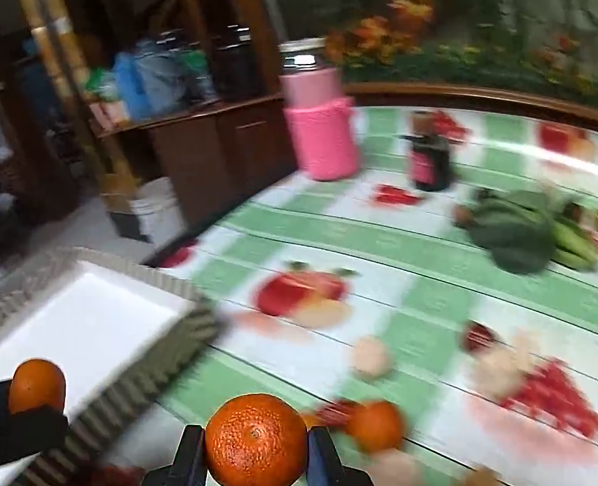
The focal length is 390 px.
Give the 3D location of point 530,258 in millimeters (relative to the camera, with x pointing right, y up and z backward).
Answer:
(200, -1, -293)

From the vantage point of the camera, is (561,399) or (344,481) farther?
(561,399)

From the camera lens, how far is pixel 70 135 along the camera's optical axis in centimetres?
377.9

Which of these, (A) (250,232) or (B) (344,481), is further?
(A) (250,232)

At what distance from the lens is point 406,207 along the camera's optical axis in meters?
0.414

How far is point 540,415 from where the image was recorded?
180 millimetres

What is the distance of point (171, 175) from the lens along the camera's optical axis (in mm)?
1724

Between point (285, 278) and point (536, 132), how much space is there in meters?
0.408

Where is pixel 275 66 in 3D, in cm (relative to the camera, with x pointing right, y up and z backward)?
(-6.8, 68.8, -138.0)

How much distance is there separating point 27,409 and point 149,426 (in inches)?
4.73

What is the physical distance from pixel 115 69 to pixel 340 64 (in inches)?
40.05

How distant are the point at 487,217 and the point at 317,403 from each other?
0.245 metres

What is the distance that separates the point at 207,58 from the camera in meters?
1.443

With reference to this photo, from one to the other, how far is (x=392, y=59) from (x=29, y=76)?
4.387 meters

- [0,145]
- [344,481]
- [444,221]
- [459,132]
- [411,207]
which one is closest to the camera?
[344,481]

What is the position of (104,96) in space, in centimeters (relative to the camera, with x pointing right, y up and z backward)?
(-92.0, 79.4, -168.5)

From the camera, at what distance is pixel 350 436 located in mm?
178

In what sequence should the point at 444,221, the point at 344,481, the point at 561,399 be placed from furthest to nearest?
the point at 444,221
the point at 561,399
the point at 344,481

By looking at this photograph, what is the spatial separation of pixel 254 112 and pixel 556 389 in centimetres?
141.9

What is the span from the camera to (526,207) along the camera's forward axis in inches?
12.55

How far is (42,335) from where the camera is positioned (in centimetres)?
30.5

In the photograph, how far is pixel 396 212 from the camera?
1.329 feet
